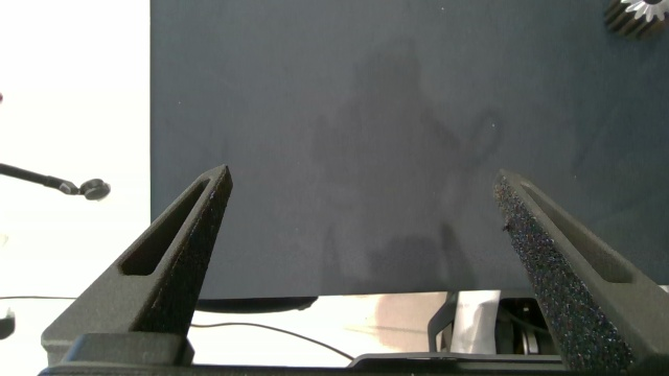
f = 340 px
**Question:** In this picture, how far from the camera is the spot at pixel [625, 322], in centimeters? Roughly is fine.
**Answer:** Approx. 7 cm

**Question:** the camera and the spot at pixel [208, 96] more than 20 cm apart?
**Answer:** Yes

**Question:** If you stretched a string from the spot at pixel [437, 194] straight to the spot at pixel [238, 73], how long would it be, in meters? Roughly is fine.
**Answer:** Approx. 0.23 m

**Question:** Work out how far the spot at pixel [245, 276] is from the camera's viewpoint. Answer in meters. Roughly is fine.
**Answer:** Approx. 0.33 m

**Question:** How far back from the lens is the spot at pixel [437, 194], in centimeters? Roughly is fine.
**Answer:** Approx. 30 cm

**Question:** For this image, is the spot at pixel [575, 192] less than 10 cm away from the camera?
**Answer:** No

